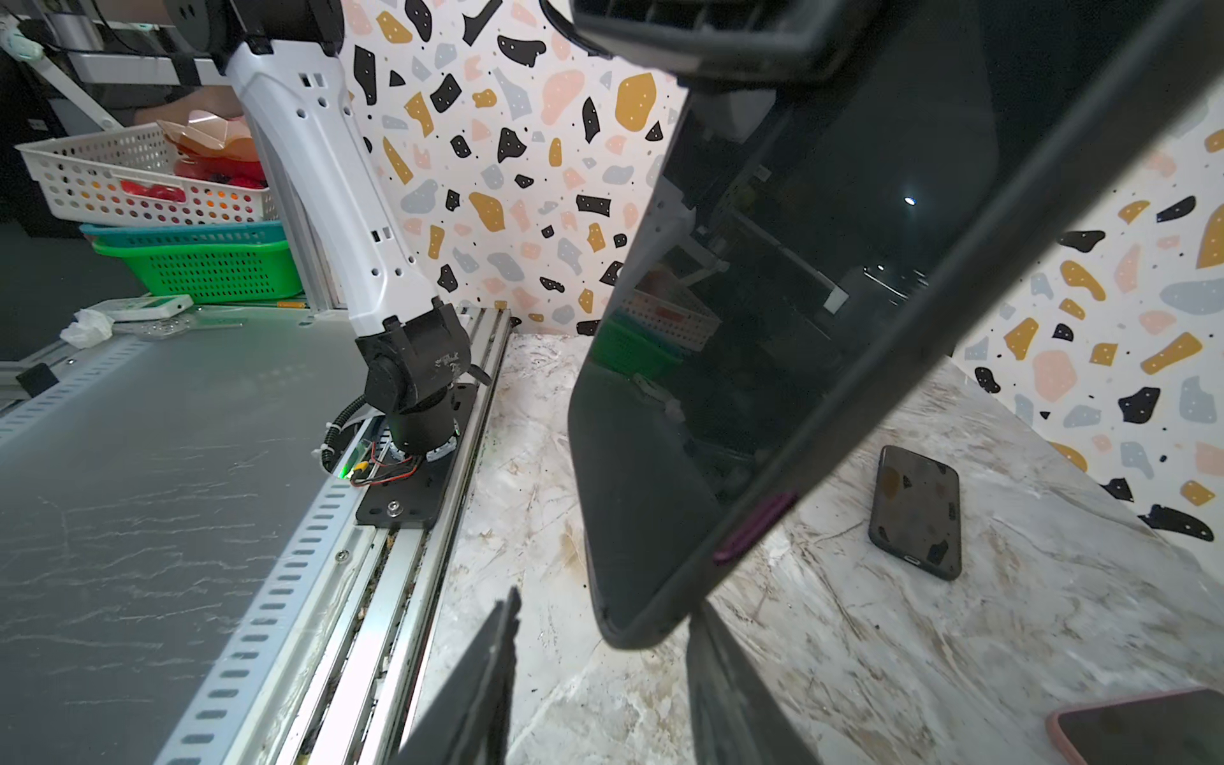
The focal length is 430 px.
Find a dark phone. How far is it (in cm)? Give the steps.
Position in the image: (917, 510)
Opposite edges: (872, 505), (961, 519)
Size in the image = √((961 − 872)² + (519 − 505)²) = 90 px
True size ≈ 8.5 cm
Distance = focal length × true size / size in the image = 430 × 8.5 / 90 = 40.6 cm
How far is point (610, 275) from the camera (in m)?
0.71
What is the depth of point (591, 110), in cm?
59.1
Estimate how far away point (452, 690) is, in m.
0.07
